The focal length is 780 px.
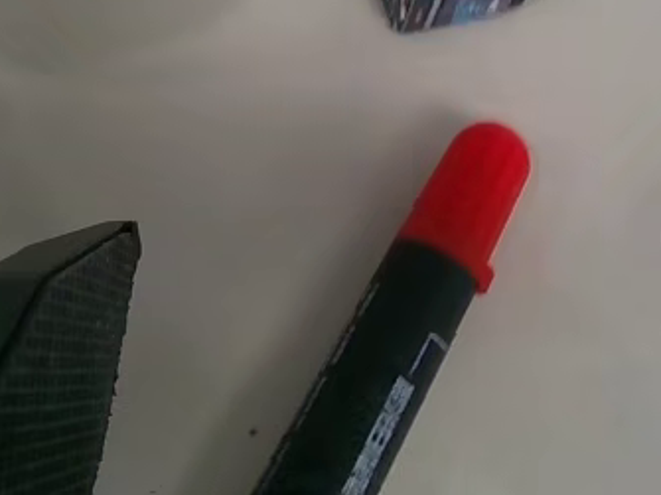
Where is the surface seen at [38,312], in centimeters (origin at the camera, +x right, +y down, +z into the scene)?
(-2.7, 0.6, 7.2)

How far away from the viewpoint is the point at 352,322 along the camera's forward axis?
15.1 cm

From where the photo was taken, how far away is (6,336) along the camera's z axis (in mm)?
68

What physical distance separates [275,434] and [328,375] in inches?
0.60

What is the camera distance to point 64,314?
0.255 feet

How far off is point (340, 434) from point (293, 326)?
0.025 m

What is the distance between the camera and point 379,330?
0.147 meters

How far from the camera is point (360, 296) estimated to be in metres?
0.159

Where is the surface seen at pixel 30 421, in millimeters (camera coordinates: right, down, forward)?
(-26, 15, 70)

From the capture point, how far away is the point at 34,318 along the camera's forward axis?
0.233ft

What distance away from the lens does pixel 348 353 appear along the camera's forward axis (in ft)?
0.482

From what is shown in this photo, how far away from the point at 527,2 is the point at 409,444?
0.374ft

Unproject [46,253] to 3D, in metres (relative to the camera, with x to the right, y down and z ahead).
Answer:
(-0.031, 0.001, 0.084)

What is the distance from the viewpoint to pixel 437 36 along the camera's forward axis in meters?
0.186

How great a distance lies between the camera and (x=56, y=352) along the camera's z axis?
0.248 feet
